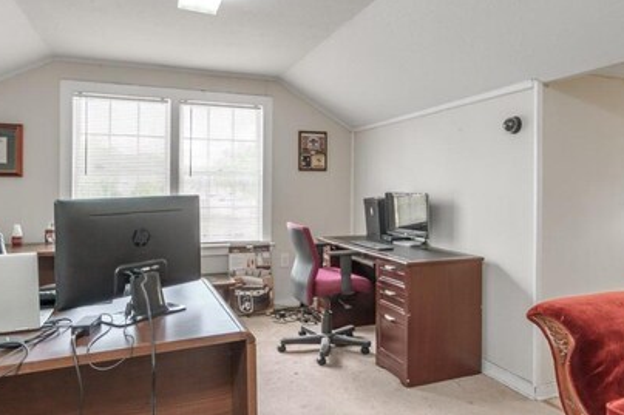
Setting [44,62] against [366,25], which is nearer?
[366,25]

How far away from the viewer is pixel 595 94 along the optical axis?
105 inches

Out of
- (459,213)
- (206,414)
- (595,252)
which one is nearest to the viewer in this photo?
(206,414)

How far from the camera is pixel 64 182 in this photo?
379cm

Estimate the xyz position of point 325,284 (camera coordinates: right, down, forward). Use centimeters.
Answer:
(10, 56, 313)

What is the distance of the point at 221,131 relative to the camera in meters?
4.28

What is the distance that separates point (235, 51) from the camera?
3553 millimetres

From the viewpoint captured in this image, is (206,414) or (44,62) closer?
(206,414)

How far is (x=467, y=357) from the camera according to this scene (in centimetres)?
287

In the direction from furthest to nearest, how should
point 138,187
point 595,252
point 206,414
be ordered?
point 138,187, point 595,252, point 206,414

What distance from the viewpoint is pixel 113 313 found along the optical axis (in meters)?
1.63

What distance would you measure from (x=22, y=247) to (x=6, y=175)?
2.10 ft

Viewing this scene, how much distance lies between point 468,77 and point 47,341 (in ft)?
8.97

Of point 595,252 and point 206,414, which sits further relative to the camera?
point 595,252

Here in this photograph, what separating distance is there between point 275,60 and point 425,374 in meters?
2.81

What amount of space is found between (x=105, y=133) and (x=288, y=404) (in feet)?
9.50

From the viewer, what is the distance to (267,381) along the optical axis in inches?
109

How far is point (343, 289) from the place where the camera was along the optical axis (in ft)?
10.2

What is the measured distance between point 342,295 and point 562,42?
2.12 meters

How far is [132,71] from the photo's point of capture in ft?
13.1

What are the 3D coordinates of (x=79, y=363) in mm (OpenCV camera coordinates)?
(-642, 431, 1209)

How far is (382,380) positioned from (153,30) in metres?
2.91

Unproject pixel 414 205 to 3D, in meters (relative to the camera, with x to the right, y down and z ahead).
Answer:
(0.86, -0.01, 3.50)
